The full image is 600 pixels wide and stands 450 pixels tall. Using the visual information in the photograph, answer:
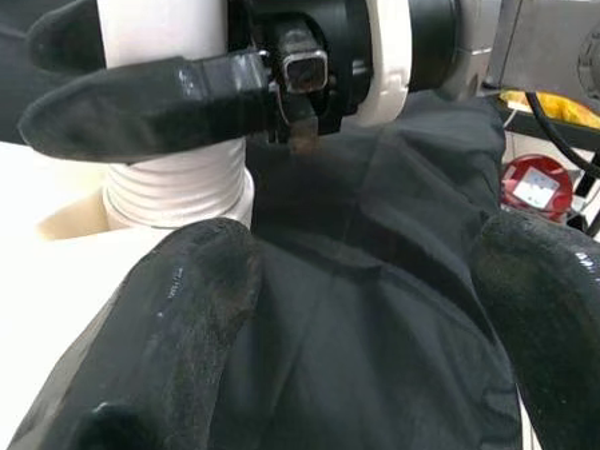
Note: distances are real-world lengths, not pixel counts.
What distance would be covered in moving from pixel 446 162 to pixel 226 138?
0.634 feet

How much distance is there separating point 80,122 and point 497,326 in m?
0.110

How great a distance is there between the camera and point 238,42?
156 mm

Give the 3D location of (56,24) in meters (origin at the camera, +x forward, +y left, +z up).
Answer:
(0.169, 0.077, 0.064)

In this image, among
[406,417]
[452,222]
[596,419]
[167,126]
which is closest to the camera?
[596,419]

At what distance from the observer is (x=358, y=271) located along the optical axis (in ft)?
0.802

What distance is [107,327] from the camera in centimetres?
6.4

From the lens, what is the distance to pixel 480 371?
216 millimetres

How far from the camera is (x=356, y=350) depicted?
21.5cm

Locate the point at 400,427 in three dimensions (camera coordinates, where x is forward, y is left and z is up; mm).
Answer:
(194, -36, -74)

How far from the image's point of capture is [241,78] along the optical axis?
0.462 feet

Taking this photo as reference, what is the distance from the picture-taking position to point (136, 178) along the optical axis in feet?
0.567

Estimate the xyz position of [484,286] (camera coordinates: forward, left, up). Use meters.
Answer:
(0.097, -0.034, -0.011)

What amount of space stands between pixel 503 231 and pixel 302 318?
14.3 cm

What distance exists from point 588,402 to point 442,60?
0.461 feet

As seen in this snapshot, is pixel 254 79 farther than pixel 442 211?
No

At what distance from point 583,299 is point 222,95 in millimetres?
102

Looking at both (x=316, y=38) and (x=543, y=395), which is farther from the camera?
(x=316, y=38)

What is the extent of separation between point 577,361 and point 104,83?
120mm

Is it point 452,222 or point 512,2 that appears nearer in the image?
point 512,2

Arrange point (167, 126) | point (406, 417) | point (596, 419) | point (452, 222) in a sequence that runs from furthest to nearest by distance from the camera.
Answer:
point (452, 222) → point (406, 417) → point (167, 126) → point (596, 419)

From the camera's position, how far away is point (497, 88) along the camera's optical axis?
7.70 inches

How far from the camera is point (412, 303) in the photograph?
23.6 cm
